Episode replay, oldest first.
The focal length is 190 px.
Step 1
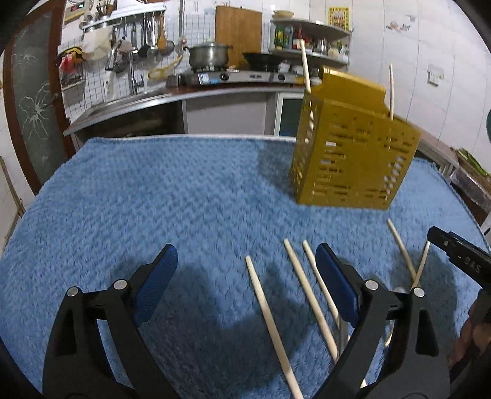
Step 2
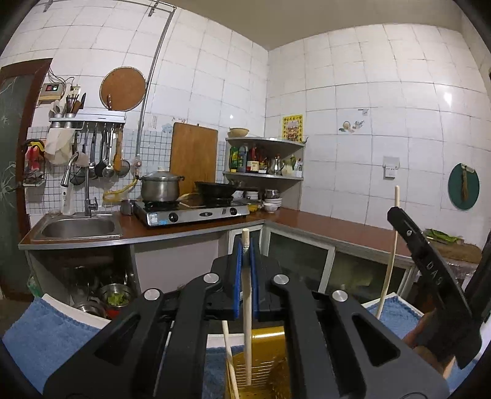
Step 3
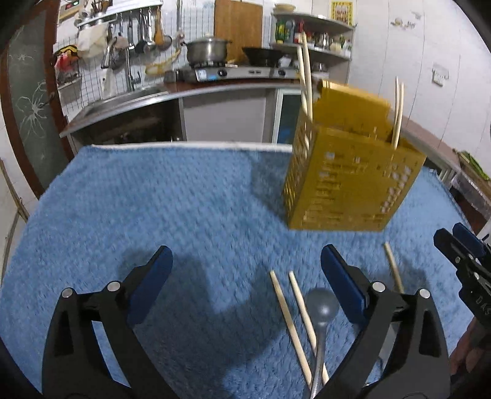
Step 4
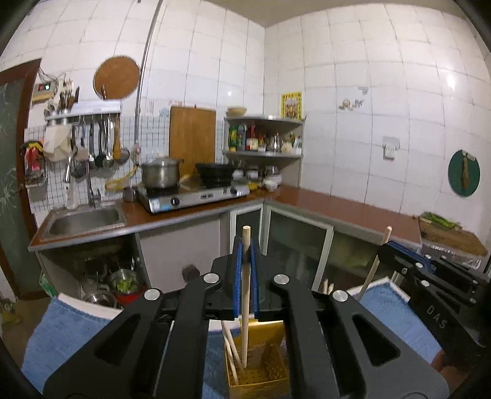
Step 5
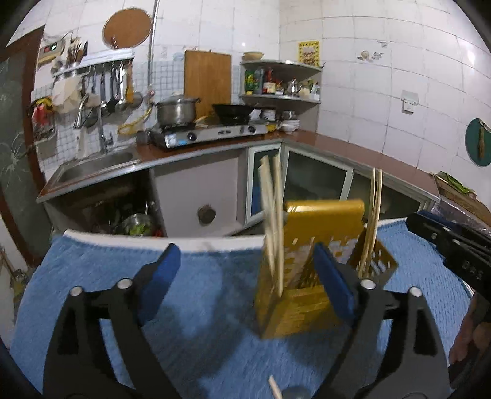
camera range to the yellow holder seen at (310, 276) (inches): 9.2
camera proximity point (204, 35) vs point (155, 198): point (155, 198)
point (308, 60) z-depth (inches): 53.9
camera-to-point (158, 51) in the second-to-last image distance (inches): 40.8
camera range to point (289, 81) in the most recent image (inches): 54.8
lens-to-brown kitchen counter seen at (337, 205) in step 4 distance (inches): 48.3
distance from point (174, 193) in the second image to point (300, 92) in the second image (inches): 60.7
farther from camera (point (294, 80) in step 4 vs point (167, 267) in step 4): point (294, 80) in step 4
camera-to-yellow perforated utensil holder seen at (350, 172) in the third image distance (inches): 6.3
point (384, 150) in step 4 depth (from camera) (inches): 44.2
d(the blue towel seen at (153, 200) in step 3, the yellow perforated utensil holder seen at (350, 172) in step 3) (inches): 9.5
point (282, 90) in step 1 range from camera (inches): 40.4
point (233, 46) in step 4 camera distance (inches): 58.1
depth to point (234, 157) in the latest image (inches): 45.3
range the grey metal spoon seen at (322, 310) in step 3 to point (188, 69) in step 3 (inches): 45.6
